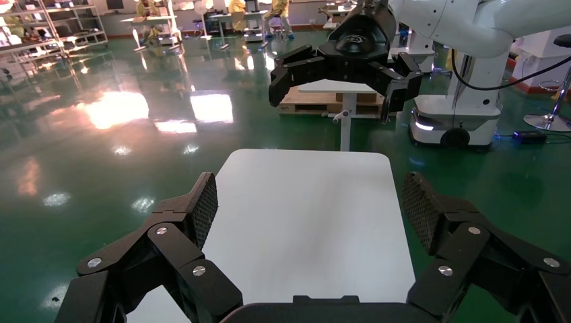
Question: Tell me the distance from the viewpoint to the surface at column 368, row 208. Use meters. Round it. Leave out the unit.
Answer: 0.84

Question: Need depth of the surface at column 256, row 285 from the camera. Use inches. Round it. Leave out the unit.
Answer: 25

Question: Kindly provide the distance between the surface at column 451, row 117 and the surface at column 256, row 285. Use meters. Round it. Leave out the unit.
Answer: 2.52

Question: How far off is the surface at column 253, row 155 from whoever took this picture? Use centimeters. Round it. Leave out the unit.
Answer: 107

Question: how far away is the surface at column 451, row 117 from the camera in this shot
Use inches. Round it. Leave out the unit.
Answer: 100

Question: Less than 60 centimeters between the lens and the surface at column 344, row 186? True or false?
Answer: false

